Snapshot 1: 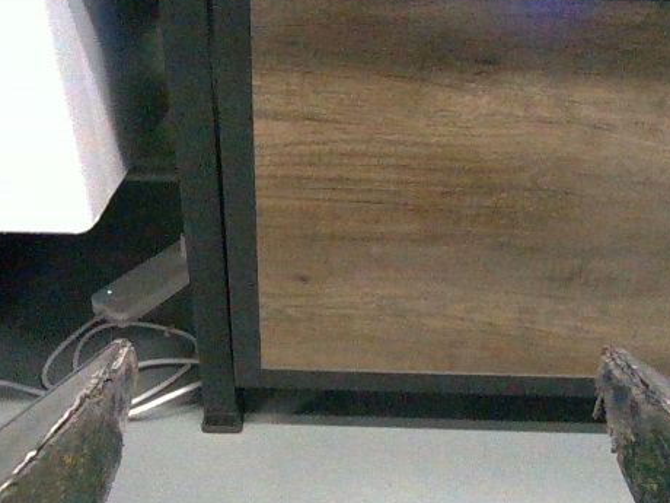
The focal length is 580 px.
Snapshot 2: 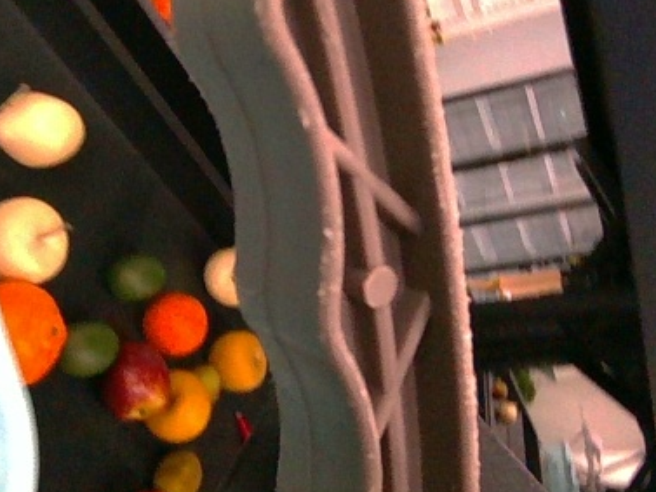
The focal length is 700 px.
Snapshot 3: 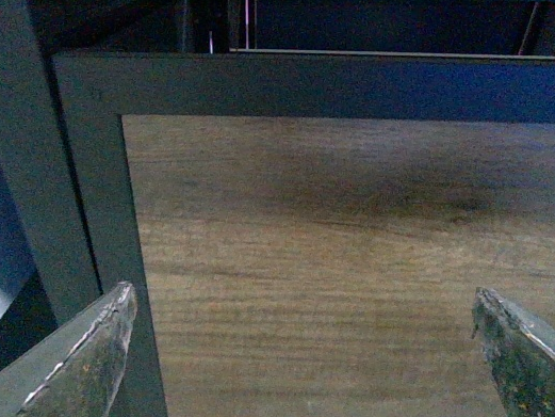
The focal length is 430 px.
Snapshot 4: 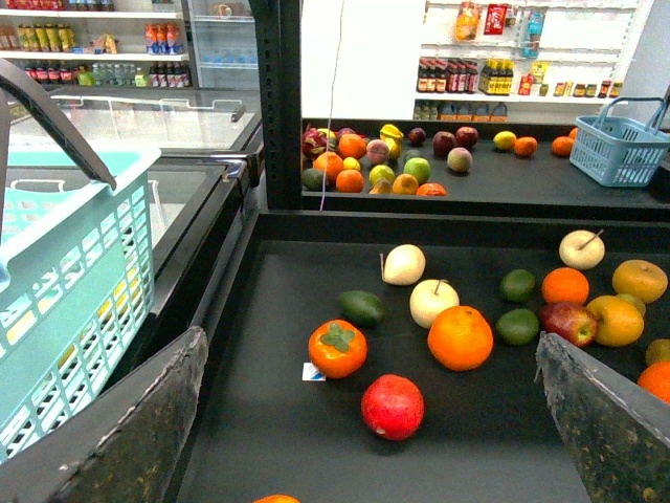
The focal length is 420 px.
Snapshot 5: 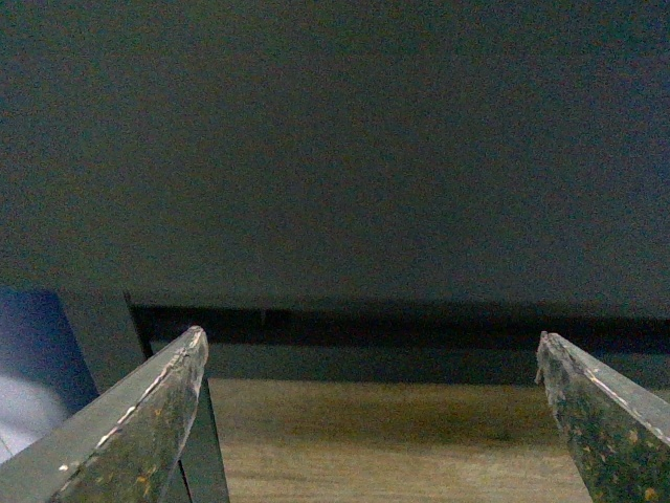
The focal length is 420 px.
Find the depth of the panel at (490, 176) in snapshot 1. ~50.0 cm
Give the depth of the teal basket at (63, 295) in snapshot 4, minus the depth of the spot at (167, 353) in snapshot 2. -55.5 cm
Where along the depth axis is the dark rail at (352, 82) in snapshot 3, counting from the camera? ~18.1 cm
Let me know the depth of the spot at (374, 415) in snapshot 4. ~53.4 cm
